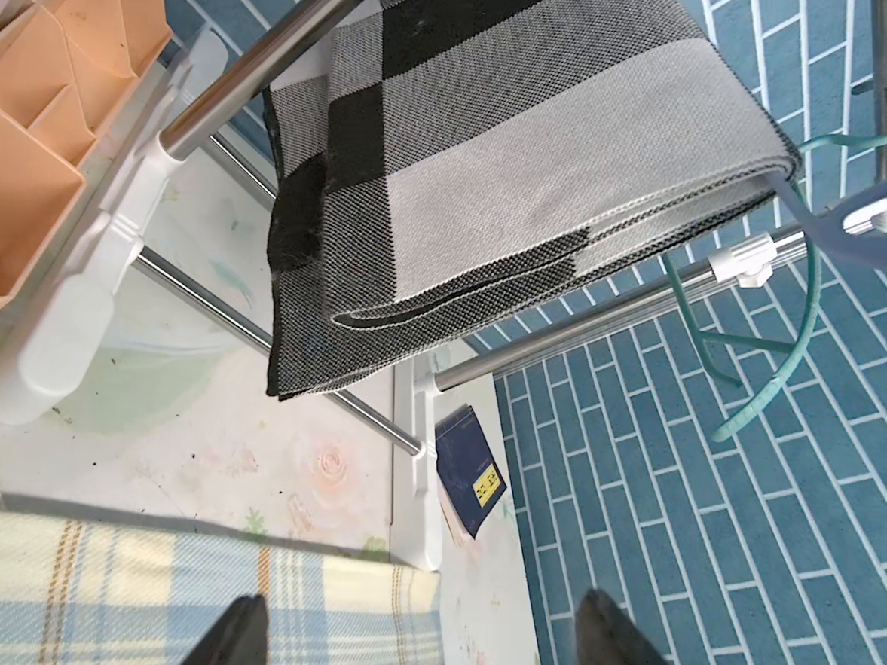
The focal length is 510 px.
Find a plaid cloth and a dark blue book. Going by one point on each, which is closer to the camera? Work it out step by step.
Plaid cloth: at (519, 128), depth ≈ 27.0 cm
Dark blue book: at (473, 483), depth ≈ 69.9 cm
Compare the depths: 27.0 < 69.9
Closer to the camera: plaid cloth
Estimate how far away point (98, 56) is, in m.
0.367
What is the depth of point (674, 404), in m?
0.782
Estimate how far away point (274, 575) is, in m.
0.367
